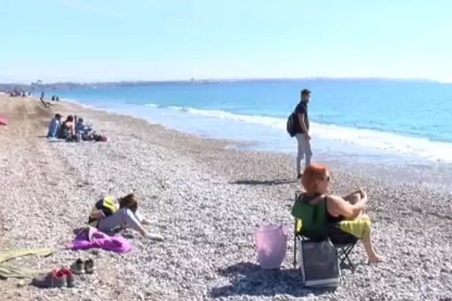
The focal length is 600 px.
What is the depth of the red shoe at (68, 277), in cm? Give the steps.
Edge pixels: (63, 266), (72, 287)
True span across the view ≈ 23.0 cm
Span in the image = sqrt((72 - 63)^2 + (287 - 266)^2) = 23 px
Depth = focal length * true span / span in the image = 600 * 23.0 / 23 = 600.0 cm
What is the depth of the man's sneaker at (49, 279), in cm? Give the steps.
Edge pixels: (31, 281), (67, 280)
True span across the view ≈ 35.8 cm
Span in the image = sqrt((67 - 31)^2 + (281 - 280)^2) = 36 px
Depth = focal length * true span / span in the image = 600 * 35.8 / 36 = 596.7 cm
